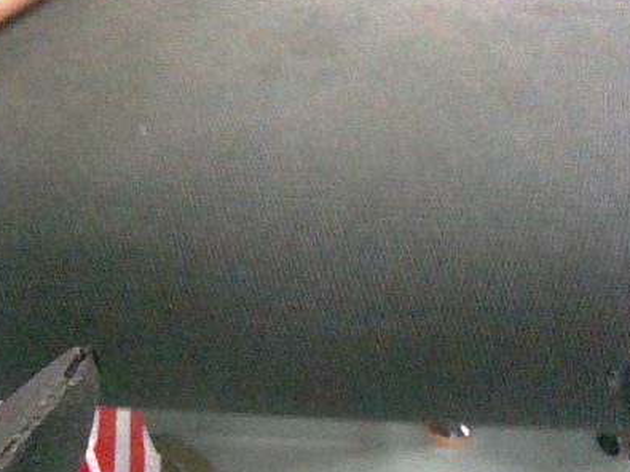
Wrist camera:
Query: Checking: how far is the point at (366,278) from my camera right now?
1: 0.033 m
2: 0.015 m
3: 0.157 m
4: 0.071 m
Result: 3
Query: distance from camera to the point at (58,471)?
1: 0.088 m
2: 0.132 m
Result: 1
Query: From where the camera is, is the point at (517,204) the more distant one compared to the point at (182,468)?
1: No
2: Yes
Result: 1
Query: Find the depth of the point at (453,359).
1: 0.366 m
2: 0.077 m
3: 0.169 m
4: 0.797 m
Result: 3
